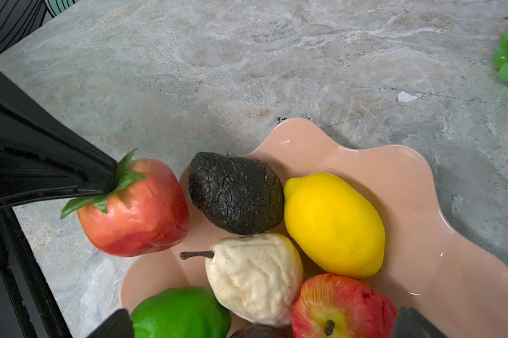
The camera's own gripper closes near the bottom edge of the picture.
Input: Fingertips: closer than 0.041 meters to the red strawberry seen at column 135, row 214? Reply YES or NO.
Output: NO
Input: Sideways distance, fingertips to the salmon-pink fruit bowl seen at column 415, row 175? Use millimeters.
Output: 118 millimeters right.
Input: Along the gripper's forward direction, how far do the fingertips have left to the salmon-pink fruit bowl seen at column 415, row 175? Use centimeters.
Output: Still 12.5 centimeters.
